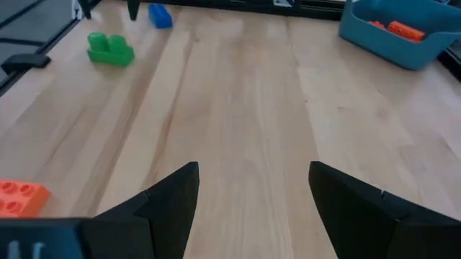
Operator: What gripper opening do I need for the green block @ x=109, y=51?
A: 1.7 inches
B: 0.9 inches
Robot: A
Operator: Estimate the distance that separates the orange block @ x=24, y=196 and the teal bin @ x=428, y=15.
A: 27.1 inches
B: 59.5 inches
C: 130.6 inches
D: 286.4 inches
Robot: A
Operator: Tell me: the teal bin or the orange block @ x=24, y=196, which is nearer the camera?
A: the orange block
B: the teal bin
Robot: A
